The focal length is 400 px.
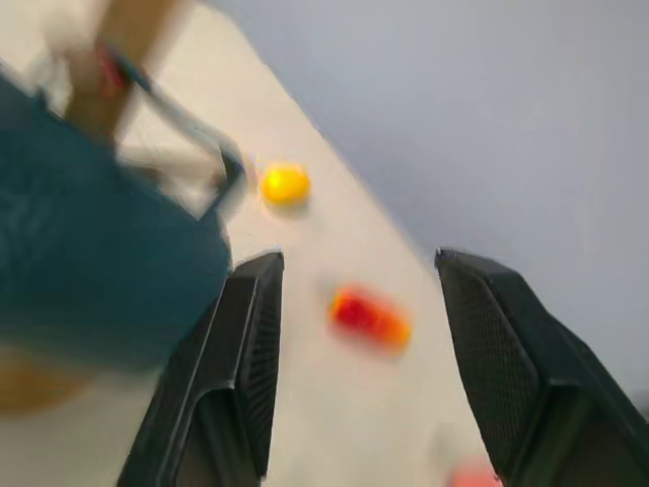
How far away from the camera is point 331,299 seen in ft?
1.399

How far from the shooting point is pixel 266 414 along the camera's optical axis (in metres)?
0.075

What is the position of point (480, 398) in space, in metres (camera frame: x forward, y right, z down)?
(0.078, 0.032, 0.031)

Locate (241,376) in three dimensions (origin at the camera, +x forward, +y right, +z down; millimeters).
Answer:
(61, -12, 20)

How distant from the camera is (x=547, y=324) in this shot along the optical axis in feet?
0.212

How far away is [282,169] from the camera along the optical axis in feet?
1.503

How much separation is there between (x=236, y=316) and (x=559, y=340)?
52mm

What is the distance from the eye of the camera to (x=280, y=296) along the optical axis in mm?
94

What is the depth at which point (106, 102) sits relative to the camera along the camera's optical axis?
0.161 m

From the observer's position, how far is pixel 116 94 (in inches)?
6.28

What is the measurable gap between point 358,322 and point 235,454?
33.6cm

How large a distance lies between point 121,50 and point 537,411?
0.172 m

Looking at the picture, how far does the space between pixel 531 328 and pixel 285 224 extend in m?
0.416

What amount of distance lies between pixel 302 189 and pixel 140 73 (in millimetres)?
327

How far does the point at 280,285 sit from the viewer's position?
95 mm

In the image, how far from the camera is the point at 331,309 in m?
0.408

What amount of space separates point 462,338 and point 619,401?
3.4 centimetres

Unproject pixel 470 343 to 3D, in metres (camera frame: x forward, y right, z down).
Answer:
(0.083, 0.031, 0.021)
